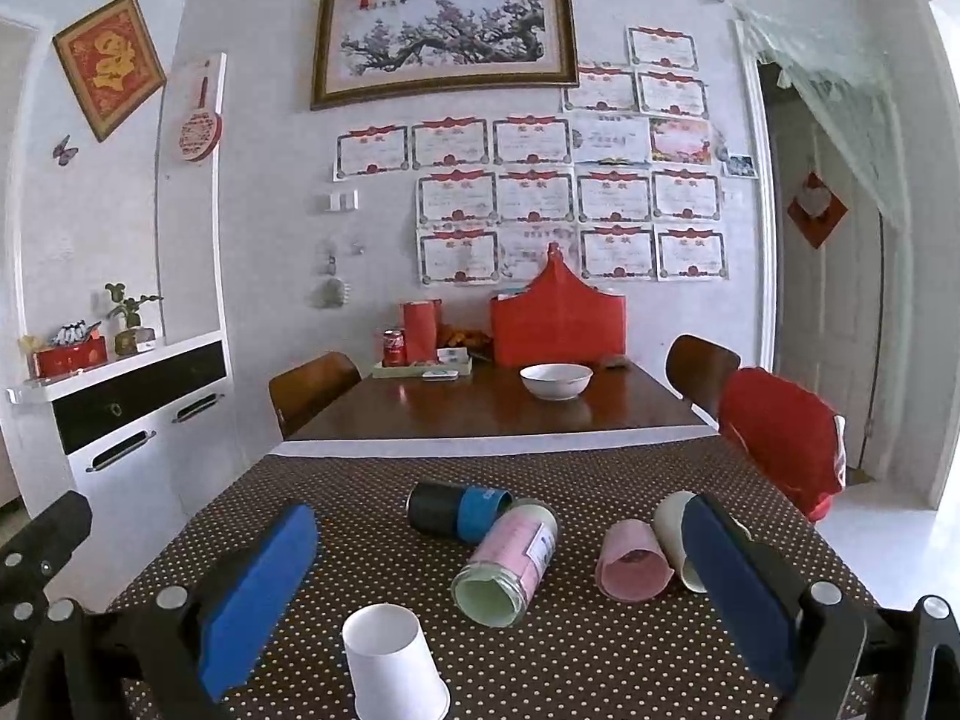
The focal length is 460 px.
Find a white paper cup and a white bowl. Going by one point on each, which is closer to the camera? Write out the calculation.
White paper cup: at (403, 698), depth ≈ 24.4 cm
White bowl: at (555, 383), depth ≈ 101.6 cm
Depths: 24.4 < 101.6
Answer: white paper cup
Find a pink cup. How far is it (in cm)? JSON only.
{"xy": [634, 570], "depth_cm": 39.1}
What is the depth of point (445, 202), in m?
1.51
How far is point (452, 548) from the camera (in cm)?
49.4
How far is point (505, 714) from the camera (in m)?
0.27
